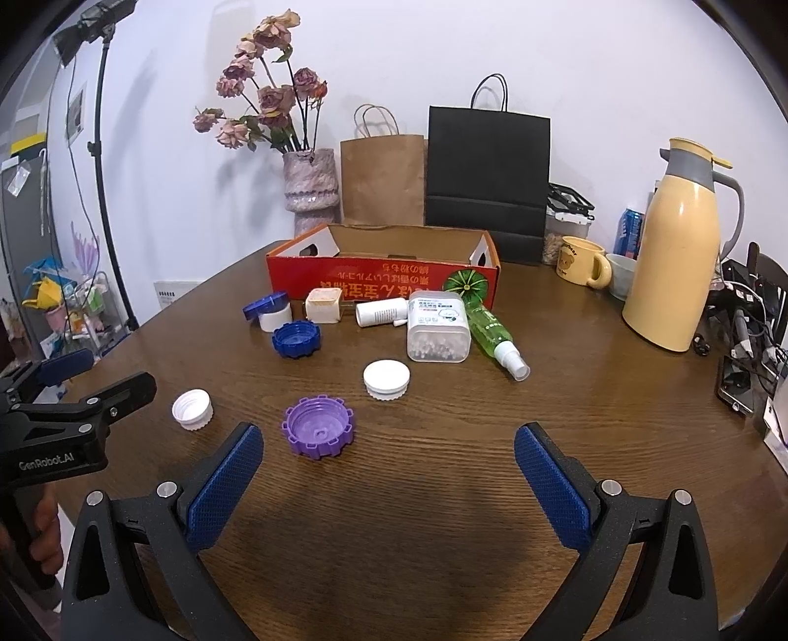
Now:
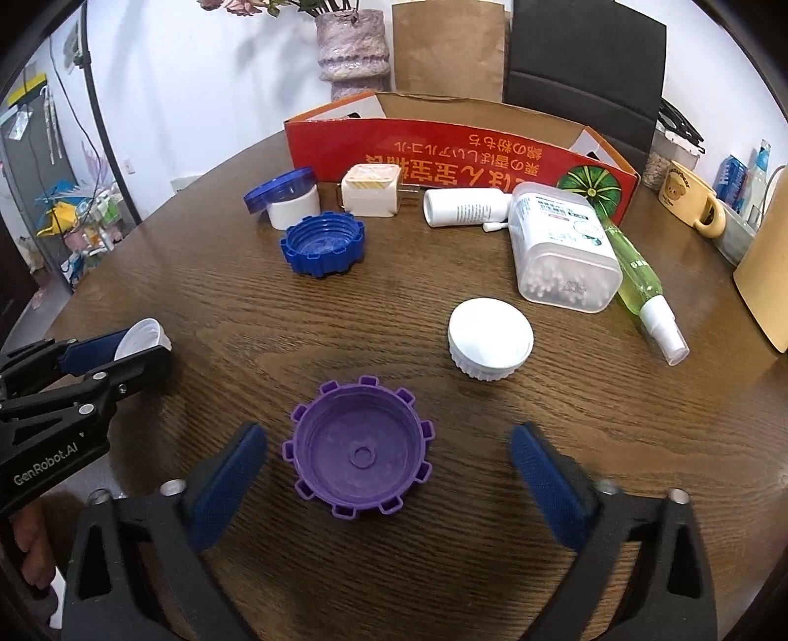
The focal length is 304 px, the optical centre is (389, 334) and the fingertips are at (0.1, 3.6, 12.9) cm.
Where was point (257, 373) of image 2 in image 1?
[262, 405]
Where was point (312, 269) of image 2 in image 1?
[291, 353]
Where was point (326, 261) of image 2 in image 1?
[299, 348]
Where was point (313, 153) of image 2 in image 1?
[285, 279]
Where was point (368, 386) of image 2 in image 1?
[322, 399]
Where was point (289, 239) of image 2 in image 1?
[276, 336]
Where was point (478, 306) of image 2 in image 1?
[379, 364]
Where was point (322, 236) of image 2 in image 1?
[295, 335]
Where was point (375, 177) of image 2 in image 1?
[326, 297]
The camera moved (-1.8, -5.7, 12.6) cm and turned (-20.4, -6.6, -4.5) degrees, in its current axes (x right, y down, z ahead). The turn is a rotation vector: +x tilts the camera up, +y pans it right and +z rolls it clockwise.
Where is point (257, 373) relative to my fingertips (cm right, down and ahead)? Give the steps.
Match in image 1: (262, 405)
Lens distortion: too large to triangulate
Estimated depth ≈ 14.2 cm
Right of the camera ≈ -6.7 cm
Down from the camera ≈ 1.9 cm
From the fingertips = (right, down, depth) - fingertips = (-6.7, 1.9, 14.2) - (0.1, 3.6, 12.9) = (-6.8, -1.7, 1.3) cm
Would the fingertips close on that exact spot? no
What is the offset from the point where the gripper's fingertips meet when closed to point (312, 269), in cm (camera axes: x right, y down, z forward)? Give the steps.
Match in image 1: (291, 353)
Lens distortion: too large to triangulate
Estimated depth ≈ 17.1 cm
Right of the camera ≈ -4.5 cm
Down from the camera ≈ -3.8 cm
From the fingertips = (right, down, depth) - fingertips = (-4.5, -3.8, 17.1) - (0.1, 3.6, 12.9) = (-4.6, -7.4, 4.2) cm
Would the fingertips close on that exact spot? no
